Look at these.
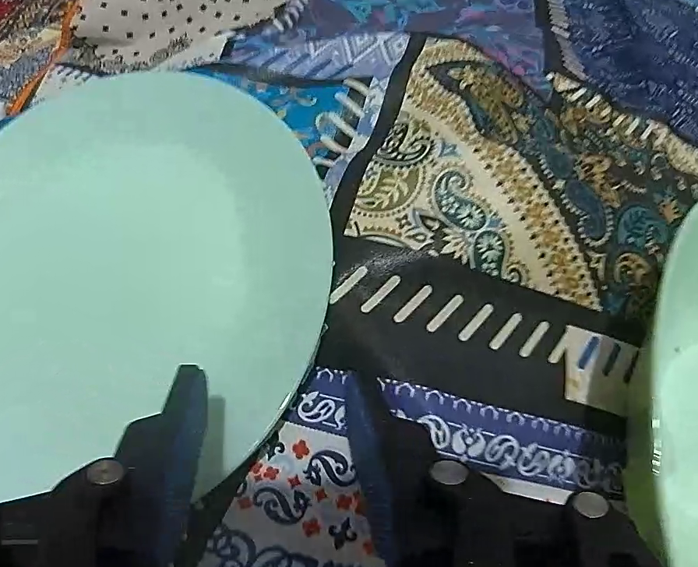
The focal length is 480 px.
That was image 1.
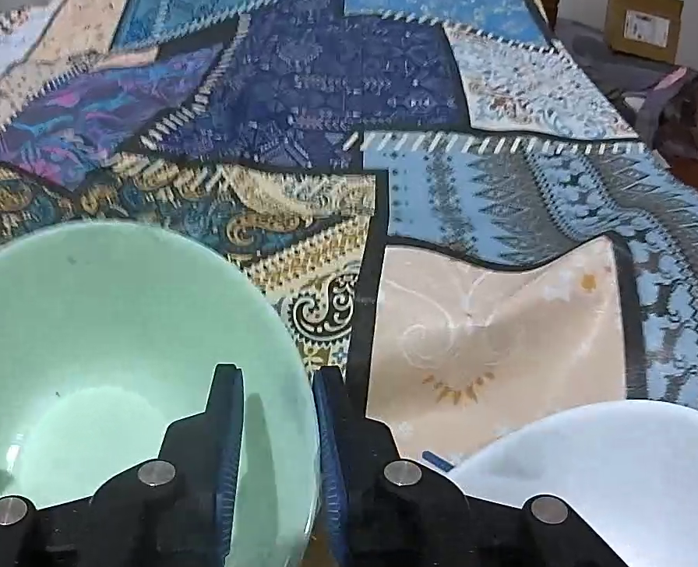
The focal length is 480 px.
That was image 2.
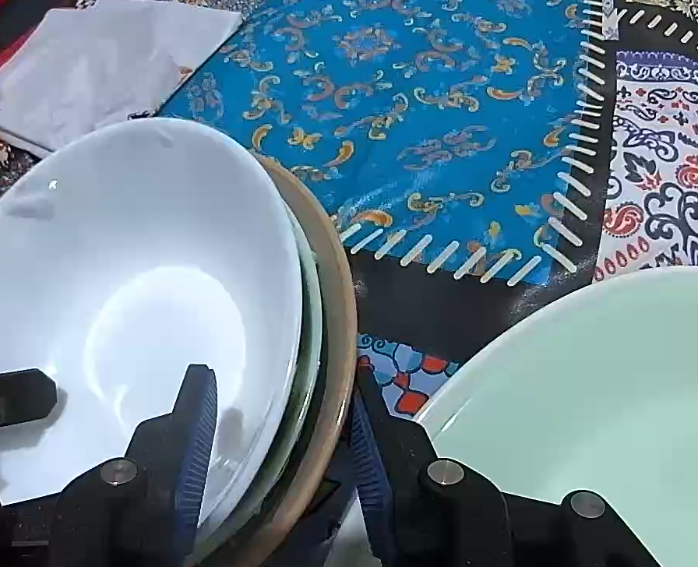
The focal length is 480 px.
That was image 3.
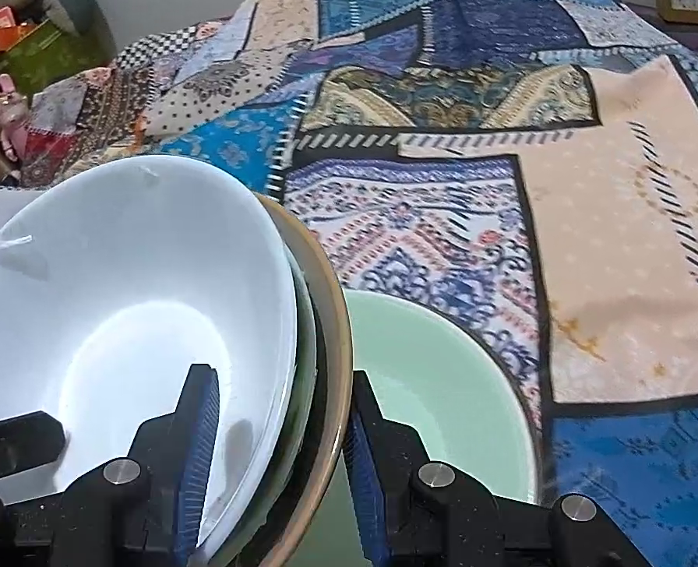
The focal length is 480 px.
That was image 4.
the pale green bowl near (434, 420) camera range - 20.0 cm.
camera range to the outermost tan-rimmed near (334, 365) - 10.5 cm.
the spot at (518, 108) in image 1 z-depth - 17.7 cm.
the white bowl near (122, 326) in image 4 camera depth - 16.2 cm.
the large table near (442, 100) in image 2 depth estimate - 29.6 cm.
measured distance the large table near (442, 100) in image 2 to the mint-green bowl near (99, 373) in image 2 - 25.6 cm.
